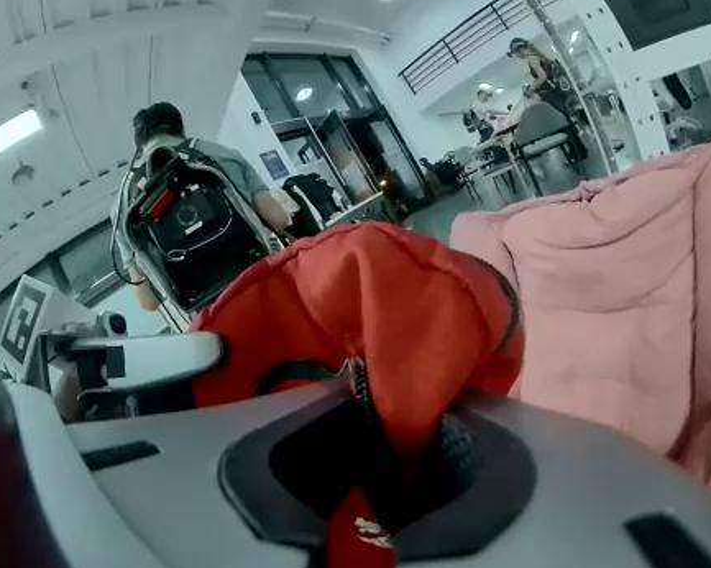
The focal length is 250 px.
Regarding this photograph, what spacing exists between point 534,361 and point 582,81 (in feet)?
2.874

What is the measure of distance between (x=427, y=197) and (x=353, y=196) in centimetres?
162.9

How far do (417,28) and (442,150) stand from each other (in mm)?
3096

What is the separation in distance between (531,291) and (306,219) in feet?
9.685

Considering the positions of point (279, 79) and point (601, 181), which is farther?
point (279, 79)

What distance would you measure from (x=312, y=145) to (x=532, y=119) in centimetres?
349.6

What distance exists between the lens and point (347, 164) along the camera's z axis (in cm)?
389.9

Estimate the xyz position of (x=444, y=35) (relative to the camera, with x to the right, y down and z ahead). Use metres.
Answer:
(1.823, -5.428, 3.623)

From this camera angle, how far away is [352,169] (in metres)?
3.884

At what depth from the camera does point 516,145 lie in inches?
64.65

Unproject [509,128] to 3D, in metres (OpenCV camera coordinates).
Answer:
(1.501, -1.511, 1.863)

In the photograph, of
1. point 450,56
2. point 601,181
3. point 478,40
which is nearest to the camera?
point 601,181

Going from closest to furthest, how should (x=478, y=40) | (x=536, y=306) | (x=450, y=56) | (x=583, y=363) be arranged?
(x=583, y=363) < (x=536, y=306) < (x=478, y=40) < (x=450, y=56)

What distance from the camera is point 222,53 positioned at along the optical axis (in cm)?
138.0

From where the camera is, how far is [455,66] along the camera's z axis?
3970 mm

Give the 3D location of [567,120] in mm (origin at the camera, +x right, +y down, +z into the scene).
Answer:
(1658, -1265, 1280)

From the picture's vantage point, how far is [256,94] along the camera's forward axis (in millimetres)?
3359

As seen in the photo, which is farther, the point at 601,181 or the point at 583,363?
the point at 583,363

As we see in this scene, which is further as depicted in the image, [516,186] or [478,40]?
[478,40]

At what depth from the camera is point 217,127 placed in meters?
2.288

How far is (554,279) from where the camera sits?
1.251ft

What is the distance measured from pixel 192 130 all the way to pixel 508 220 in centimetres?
324.0

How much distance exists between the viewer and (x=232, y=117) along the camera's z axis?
9.540 ft
